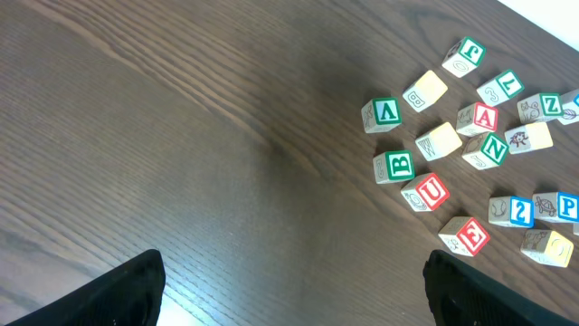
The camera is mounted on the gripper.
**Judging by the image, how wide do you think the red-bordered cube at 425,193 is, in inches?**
1.6 in.

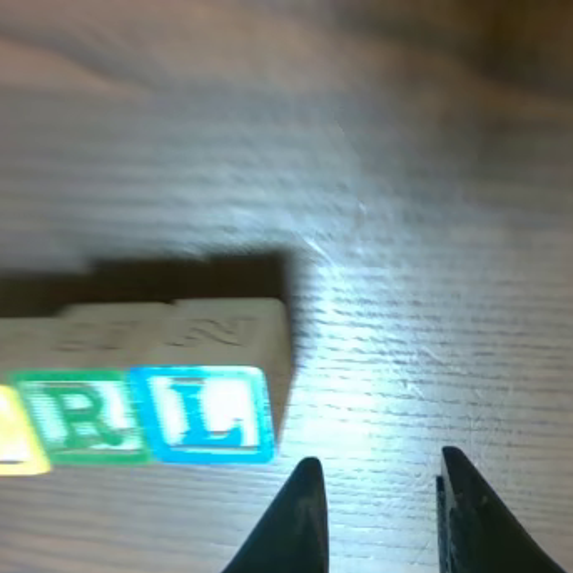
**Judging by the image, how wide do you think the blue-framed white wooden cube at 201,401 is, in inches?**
1.2 in.

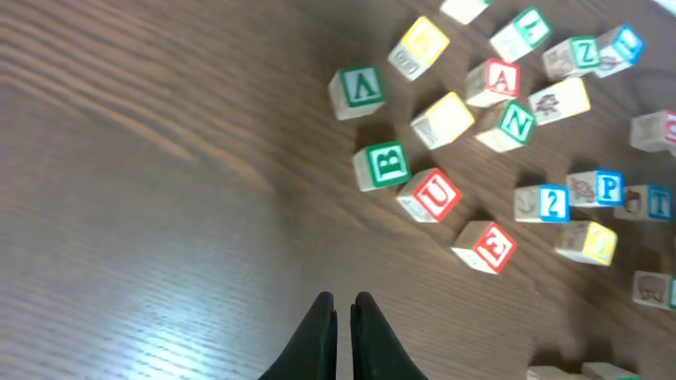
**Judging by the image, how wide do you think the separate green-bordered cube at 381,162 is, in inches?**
1.5 in.

